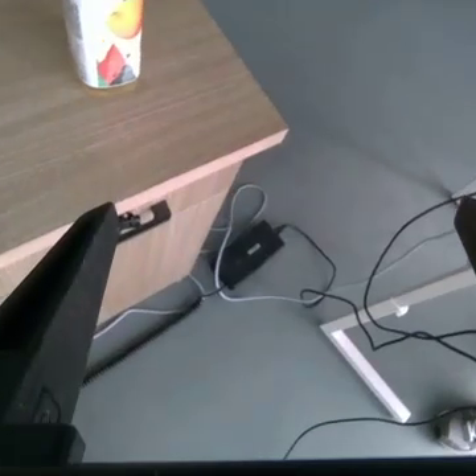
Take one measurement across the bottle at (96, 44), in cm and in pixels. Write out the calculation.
True span ≈ 6.2 cm
Edge pixels: (70, 44), (140, 44)
Span in the image = 140 - 70 = 70 px
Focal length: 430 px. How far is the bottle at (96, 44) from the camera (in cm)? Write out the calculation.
Depth = focal length * true span / span in the image = 430 * 6.2 / 70 = 38.1 cm
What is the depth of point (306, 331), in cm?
122.9
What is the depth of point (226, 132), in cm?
46.9
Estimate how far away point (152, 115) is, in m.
0.452
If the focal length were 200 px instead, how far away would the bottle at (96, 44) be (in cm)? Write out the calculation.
Depth = focal length * true span / span in the image = 200 * 6.2 / 70 = 17.7 cm
